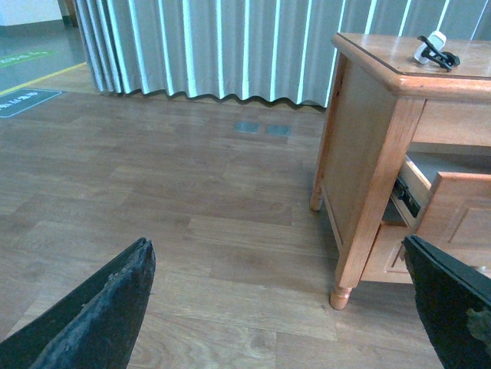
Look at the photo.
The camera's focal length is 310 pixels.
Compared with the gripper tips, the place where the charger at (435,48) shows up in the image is higher.
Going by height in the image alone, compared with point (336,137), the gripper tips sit lower.
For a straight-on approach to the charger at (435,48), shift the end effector 9.6 inches right and 1.1 inches up.
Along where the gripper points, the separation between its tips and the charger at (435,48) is 14.4 inches.
